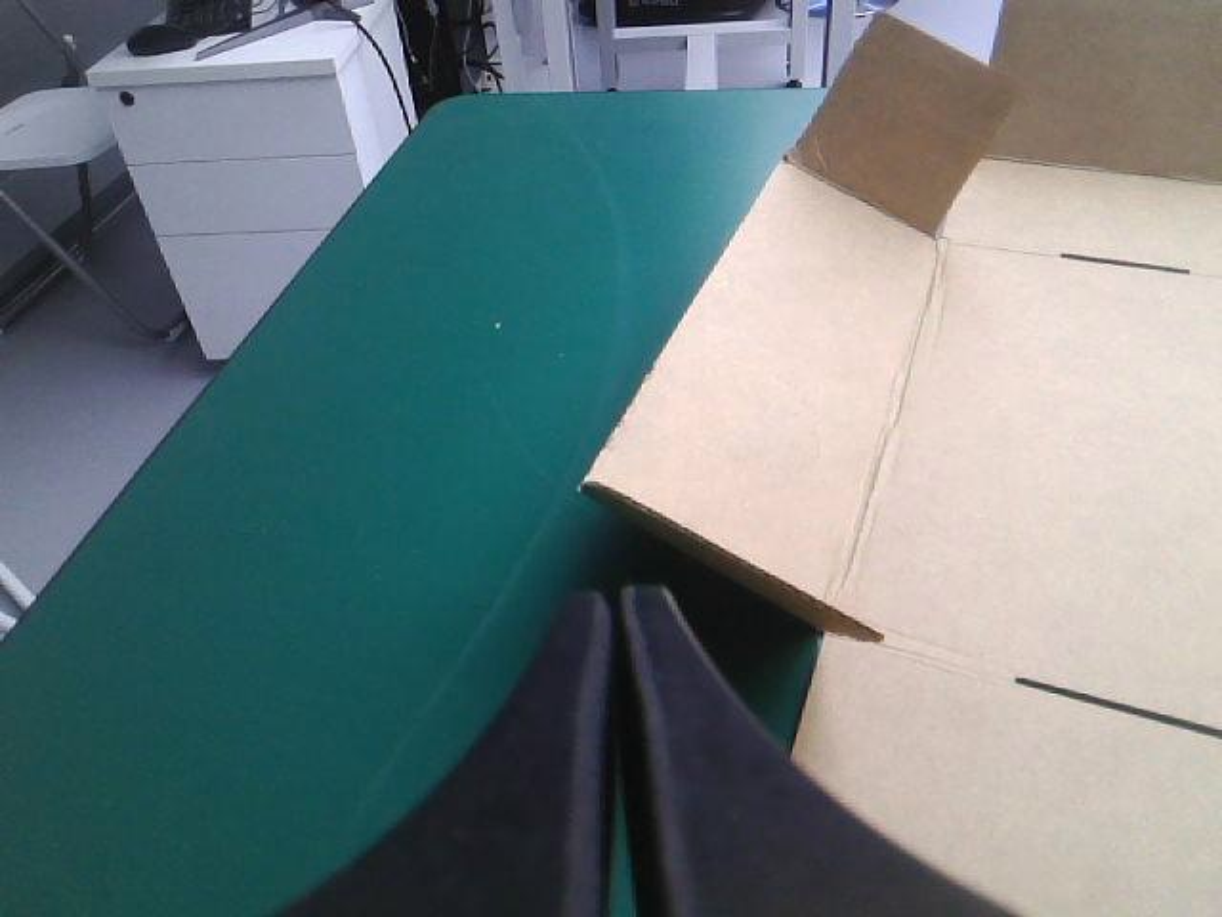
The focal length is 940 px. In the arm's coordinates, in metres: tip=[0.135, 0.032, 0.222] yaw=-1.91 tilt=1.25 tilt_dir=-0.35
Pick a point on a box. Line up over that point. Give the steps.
Box: pixel (927, 411)
Where the gripper would land: below the image
Error right in the image ≈ 0.143 m
Error up in the image ≈ 0.242 m
Image right, in the arm's axes = (cos(yaw), sin(yaw)) = (cos(-1.91), sin(-1.91)) = (-0.333, -0.943)
Image up, in the arm's axes = (-sin(yaw), cos(yaw)) = (0.943, -0.333)
Move = error right · image right + error up · image up = 0.143 · (-0.333, -0.943) + 0.242 · (0.943, -0.333) = (0.181, -0.215) m
Goal = tip + move = (0.135, 0.032) + (0.181, -0.215) = (0.316, -0.183) m
Distance to move = √(0.181² + (-0.215)²) = 0.281 m
Lined up already (within 0.02 m)? 0.281 ≥ 0.02, so no
